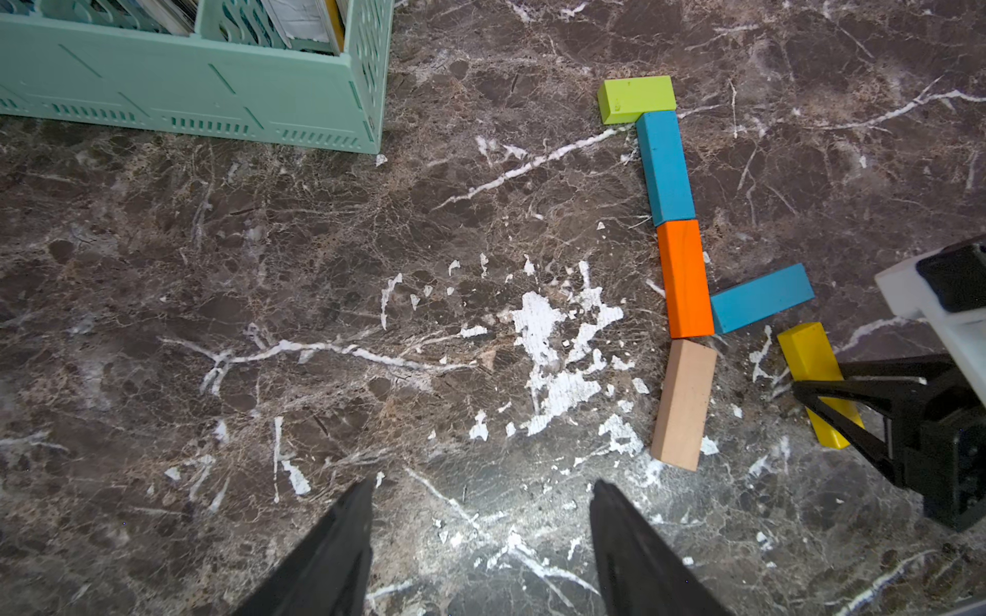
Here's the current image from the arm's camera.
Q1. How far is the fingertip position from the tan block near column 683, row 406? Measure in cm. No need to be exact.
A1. About 23 centimetres straight-line.

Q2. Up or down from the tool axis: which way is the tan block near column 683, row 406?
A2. You'd move down.

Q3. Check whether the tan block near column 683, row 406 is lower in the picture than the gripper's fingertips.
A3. No.

